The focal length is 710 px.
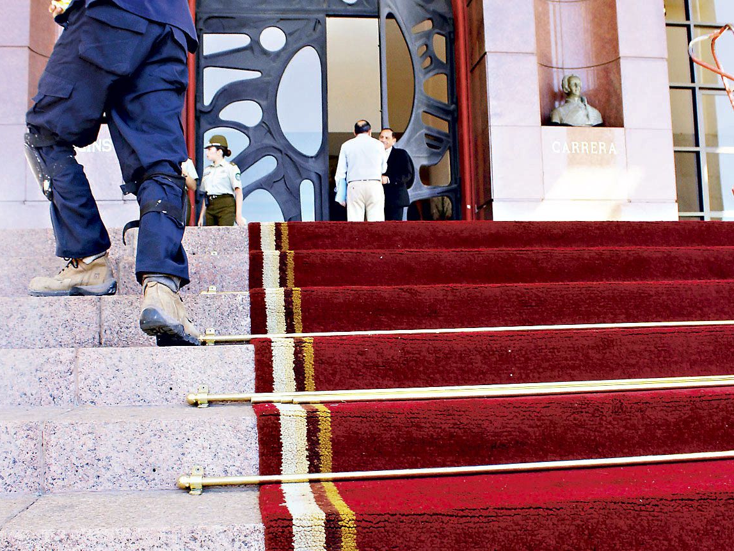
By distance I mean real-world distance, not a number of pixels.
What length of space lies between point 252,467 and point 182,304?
2.33ft

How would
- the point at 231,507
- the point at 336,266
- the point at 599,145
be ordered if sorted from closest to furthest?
the point at 231,507 → the point at 336,266 → the point at 599,145

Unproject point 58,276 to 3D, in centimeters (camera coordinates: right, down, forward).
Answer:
(-117, 0, 269)

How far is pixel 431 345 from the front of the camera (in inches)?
84.3

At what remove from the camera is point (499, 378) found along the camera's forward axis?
215 centimetres

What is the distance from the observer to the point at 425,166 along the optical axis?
26.5 ft

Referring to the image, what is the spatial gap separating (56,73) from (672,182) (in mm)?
6255

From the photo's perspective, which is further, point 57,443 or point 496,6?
point 496,6

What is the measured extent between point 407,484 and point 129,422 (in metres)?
0.71

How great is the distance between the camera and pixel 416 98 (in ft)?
25.7

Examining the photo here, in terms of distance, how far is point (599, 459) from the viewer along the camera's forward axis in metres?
1.84

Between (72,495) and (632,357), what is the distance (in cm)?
164

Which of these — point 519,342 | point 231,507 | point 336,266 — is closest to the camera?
point 231,507

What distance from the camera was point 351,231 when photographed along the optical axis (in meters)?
3.57

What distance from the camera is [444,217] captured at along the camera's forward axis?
8.43 metres

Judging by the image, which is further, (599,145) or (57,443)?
(599,145)

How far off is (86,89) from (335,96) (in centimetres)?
925

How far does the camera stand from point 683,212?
8117mm

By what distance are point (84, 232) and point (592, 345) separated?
1.80 metres

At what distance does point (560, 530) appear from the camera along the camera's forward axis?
1520mm

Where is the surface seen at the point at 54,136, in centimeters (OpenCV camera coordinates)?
(-108, -48, 244)

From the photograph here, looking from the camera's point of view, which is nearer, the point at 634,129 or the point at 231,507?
the point at 231,507

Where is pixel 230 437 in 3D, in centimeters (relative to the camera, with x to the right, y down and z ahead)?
(-35, 41, 180)
